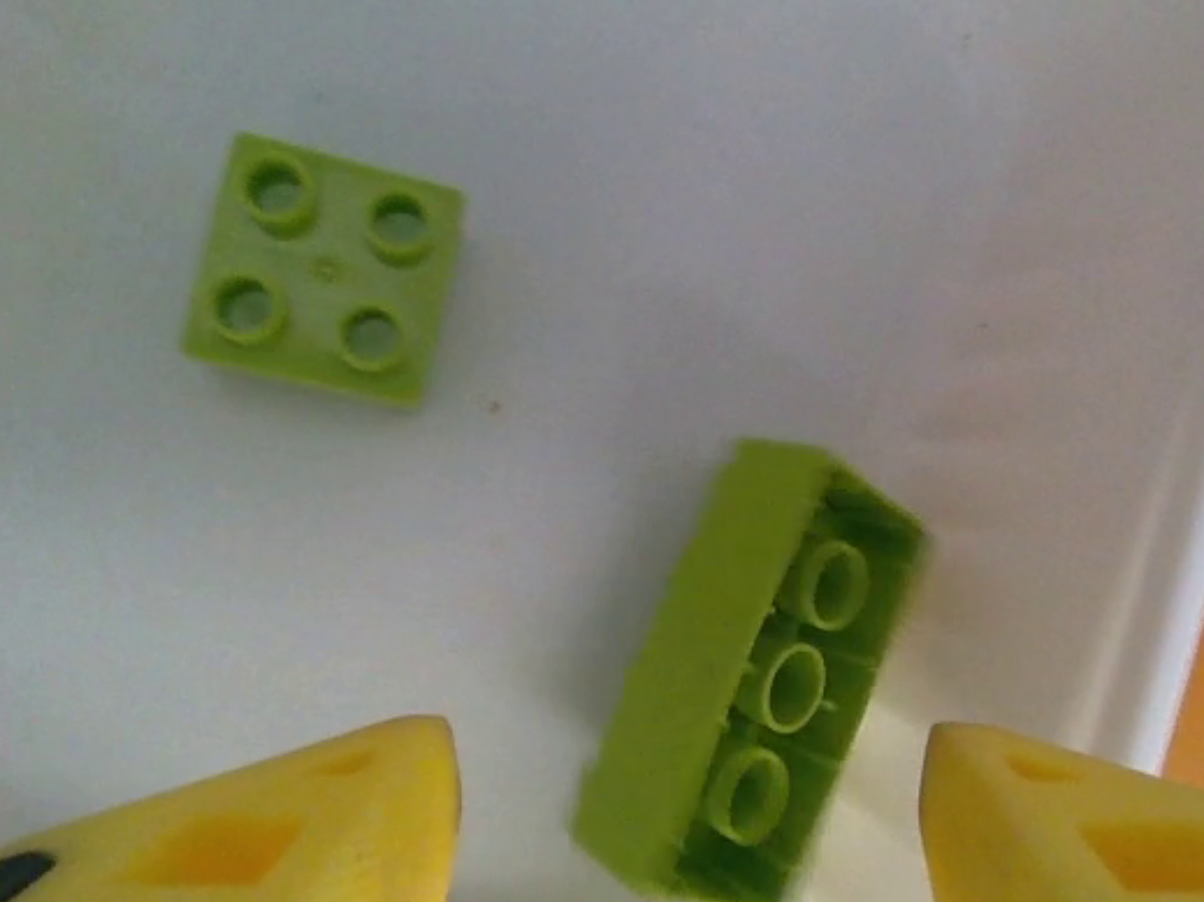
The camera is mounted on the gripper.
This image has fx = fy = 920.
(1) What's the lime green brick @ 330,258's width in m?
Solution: 0.031 m
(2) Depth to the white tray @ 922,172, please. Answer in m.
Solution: 0.167 m
